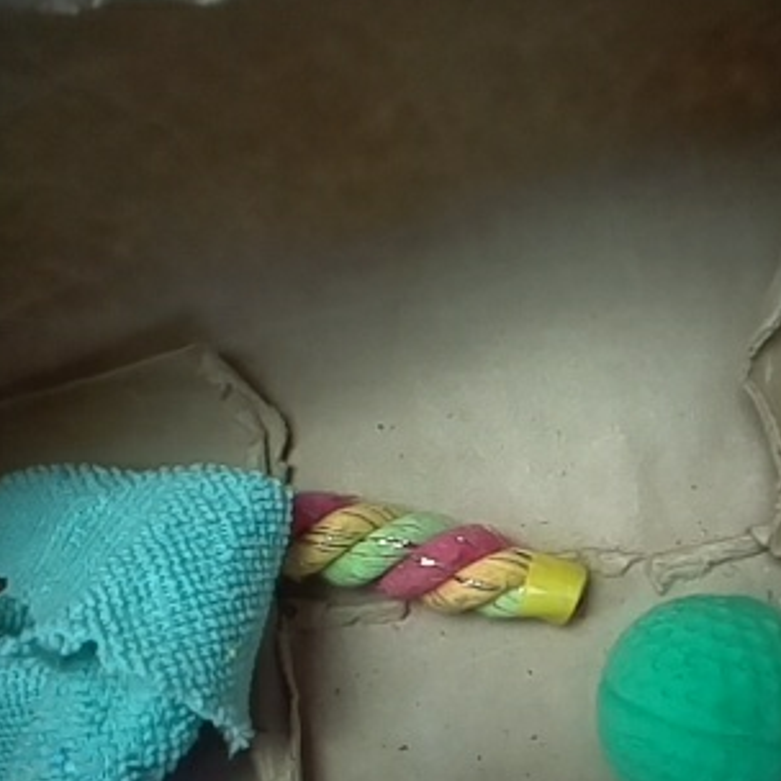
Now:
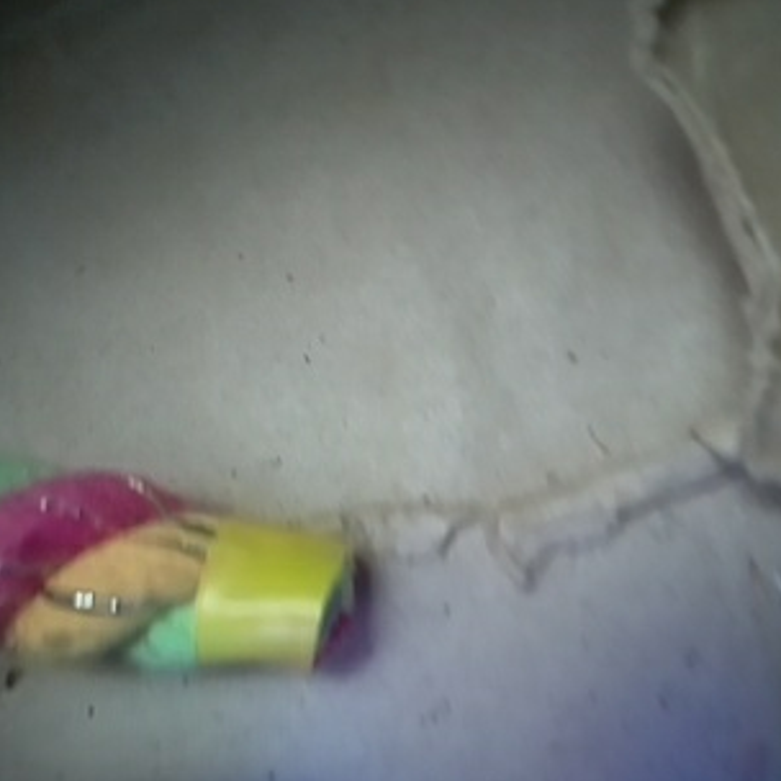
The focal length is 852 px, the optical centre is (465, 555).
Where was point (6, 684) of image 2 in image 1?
[401, 617]
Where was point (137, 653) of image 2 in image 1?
[486, 609]
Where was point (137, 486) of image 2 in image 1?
[493, 533]
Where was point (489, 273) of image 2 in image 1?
[657, 441]
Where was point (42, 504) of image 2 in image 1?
[459, 539]
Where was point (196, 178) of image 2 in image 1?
[513, 376]
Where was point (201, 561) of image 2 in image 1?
[526, 570]
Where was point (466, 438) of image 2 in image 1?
[639, 520]
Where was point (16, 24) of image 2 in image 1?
[421, 280]
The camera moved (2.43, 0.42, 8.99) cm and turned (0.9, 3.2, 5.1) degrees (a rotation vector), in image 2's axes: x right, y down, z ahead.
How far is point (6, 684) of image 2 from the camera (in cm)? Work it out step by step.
In image 1: (401, 617)
Lens distortion: too large to triangulate
Estimated depth: about 8.3 cm
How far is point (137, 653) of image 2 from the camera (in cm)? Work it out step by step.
In image 1: (486, 609)
Lens distortion: small
Corrected for the turn = (486, 609) rotated by (-0.9, -3.2, -5.1) degrees = (444, 622)
Parallax in x = 444 - 137 = 307 px
Pixels from centre = 444 - 465 = -21 px
Depth = (focal length * move right - pixels from centre * move ahead) / parallax = (852 * 2.43 - (-21) * 8.99) / 307 = (2070.36 - (-188.79)) / 307 = 2259.15 / 307 = 7.4 cm
